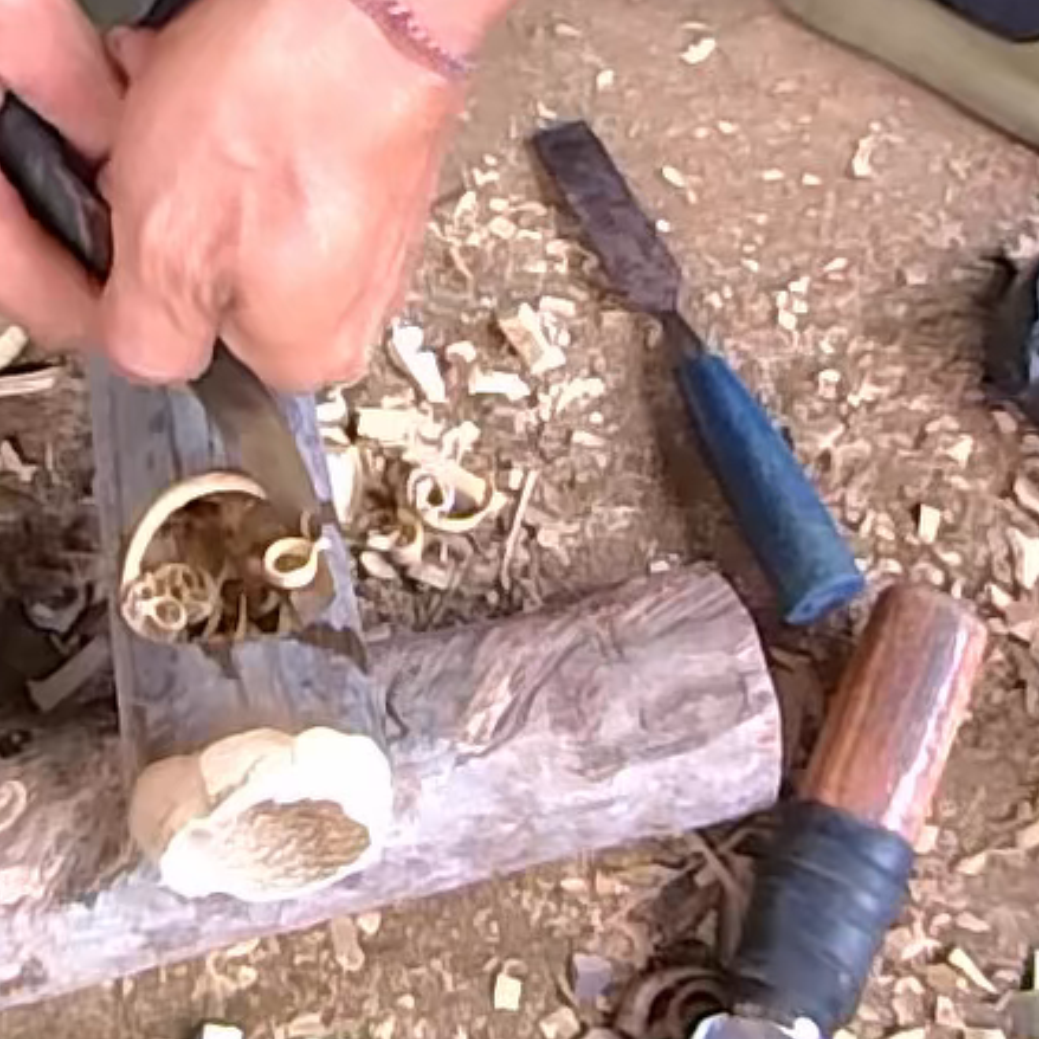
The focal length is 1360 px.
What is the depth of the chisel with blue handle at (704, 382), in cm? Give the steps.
Endpoints: (565, 120), (834, 620)
Physical size ≈ 19.9 cm
Apparent size = sqrt((834 - 565)^2 + (620 - 120)^2) = 568 px
Distance from the camera = focal length * physical size / apparent size = 1360 * 19.9 / 568 = 47.6 cm
